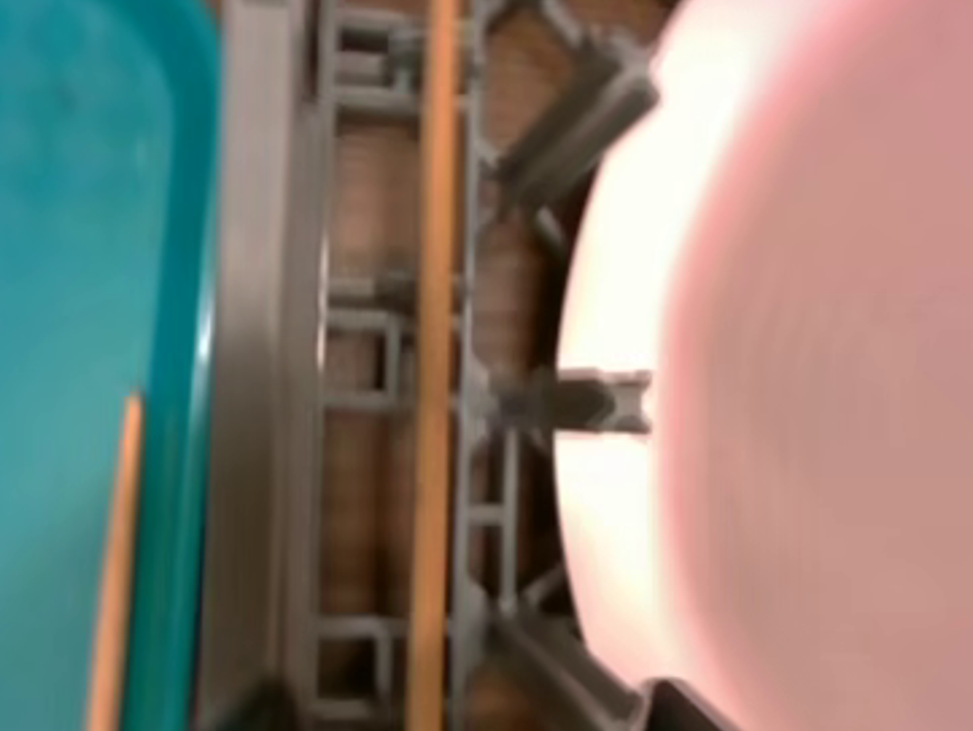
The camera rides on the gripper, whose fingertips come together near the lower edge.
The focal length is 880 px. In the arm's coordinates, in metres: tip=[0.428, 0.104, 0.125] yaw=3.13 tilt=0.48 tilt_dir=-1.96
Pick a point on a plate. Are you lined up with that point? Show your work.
Plate: pixel (963, 384)
Spot straight below the gripper: (370, 552)
Gap right in the picture ≈ 0.144 m
Gap up in the picture ≈ 0.043 m
Picture right, in the arm's axes = (cos(yaw), sin(yaw)) = (cos(3.13), sin(3.13)) = (-1.000, 0.012)
Picture up, in the arm's axes = (-sin(yaw), cos(yaw)) = (-0.012, -1.000)
Move = gap right × picture right + gap up × picture up = 0.144 × (-1.000, 0.012) + 0.043 × (-0.012, -1.000) = (-0.145, -0.041) m
New position = tip + move = (0.428, 0.104) + (-0.145, -0.041) = (0.283, 0.063) m
Distance to move = √((-0.145)² + (-0.041)²) = 0.151 m
Lined up (within 0.02 m)? 0.151 ≥ 0.02, so no
